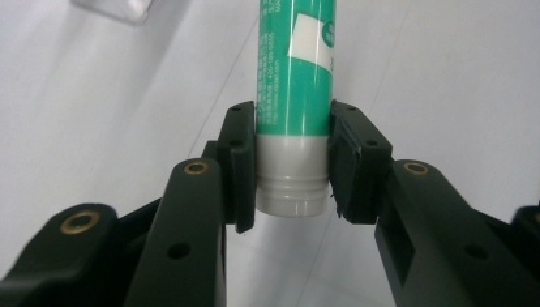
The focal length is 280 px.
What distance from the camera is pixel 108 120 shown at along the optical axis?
17.9 cm

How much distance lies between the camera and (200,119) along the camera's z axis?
0.581ft

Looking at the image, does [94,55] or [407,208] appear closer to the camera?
[407,208]

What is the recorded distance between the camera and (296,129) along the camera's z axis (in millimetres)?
79

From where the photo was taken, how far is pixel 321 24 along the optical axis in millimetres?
77

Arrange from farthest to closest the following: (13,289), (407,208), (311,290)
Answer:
(311,290) → (407,208) → (13,289)

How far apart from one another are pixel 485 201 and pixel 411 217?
0.458 ft

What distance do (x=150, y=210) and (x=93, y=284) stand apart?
2.3 centimetres

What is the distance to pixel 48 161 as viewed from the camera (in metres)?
0.174

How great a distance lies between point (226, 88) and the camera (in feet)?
0.593

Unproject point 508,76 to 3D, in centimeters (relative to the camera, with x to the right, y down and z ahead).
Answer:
(15.1, -4.9, 17.8)

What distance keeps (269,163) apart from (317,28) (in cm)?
4.0

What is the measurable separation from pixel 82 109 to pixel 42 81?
35 millimetres

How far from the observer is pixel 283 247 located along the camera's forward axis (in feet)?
0.527

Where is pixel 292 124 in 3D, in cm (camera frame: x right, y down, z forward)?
(0.6, -0.8, 7.8)

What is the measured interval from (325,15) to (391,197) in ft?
0.171

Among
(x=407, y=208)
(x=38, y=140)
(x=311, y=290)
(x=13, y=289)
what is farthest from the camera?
(x=38, y=140)

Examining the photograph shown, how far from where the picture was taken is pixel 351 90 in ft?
0.585

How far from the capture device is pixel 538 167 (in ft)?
0.544

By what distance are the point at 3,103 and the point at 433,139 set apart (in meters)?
0.274

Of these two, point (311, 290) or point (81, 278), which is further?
point (311, 290)

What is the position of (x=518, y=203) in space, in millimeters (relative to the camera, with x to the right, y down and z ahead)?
(144, 29, 162)
